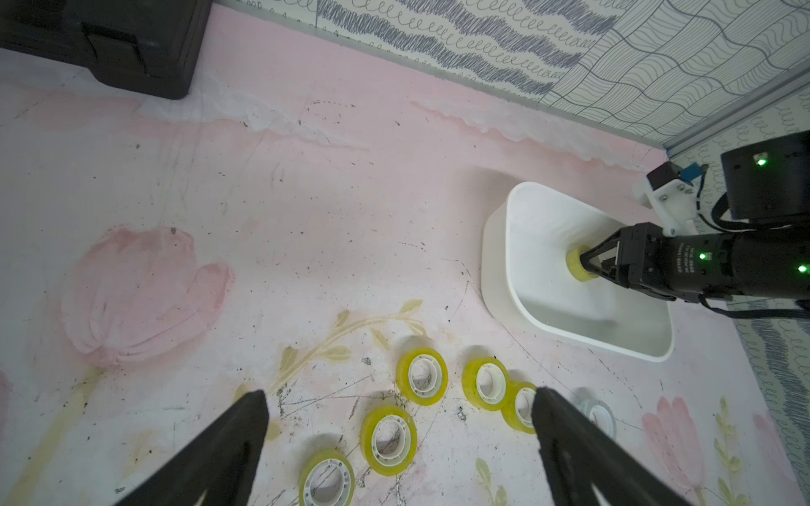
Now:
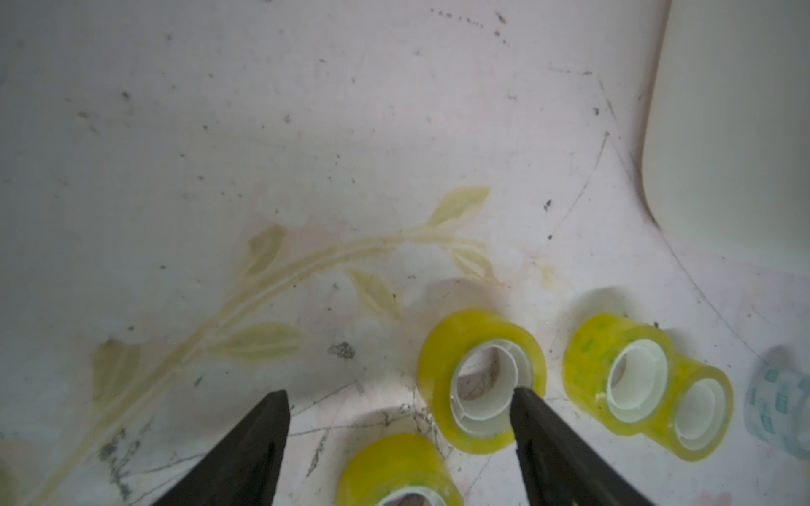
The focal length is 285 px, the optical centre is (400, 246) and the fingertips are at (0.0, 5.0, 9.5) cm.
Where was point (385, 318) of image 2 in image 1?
[383, 348]
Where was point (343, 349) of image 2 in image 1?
[366, 360]
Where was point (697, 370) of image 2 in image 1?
[521, 383]
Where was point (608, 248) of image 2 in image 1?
[476, 327]
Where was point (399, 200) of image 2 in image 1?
[389, 303]
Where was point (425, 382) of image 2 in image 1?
[399, 379]
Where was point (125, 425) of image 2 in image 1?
[287, 381]
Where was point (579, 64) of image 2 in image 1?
[453, 257]
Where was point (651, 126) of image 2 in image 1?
[482, 279]
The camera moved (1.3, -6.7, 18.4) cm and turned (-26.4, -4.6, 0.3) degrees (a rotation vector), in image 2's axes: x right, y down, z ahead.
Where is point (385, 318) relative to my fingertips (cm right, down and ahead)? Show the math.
Same point in image 1: (383, 348)
Lens distortion: small, but non-square pixels can throw off triangulation
Depth by eye: about 11.1 cm
Right of the camera: about -0.6 cm
Down from the camera: about 2.6 cm
Offset = (right, down, depth) - fingertips = (-0.6, 2.6, 11.1) - (0.0, 5.0, 9.5) = (-0.6, -2.4, 1.6) cm
Would the fingertips close on that exact spot? no
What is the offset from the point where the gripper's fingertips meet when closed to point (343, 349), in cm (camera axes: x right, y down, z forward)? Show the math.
Same point in image 1: (366, 360)
Lens distortion: small, but non-square pixels can throw off triangulation
Depth by eye: about 10.8 cm
Right of the camera: about -2.1 cm
Down from the camera: about 3.7 cm
Offset = (right, down, depth) - fingertips = (-2.1, 3.7, 10.8) - (0.0, 5.0, 9.5) = (-2.1, -1.3, 1.3) cm
Would the fingertips close on that exact spot? no
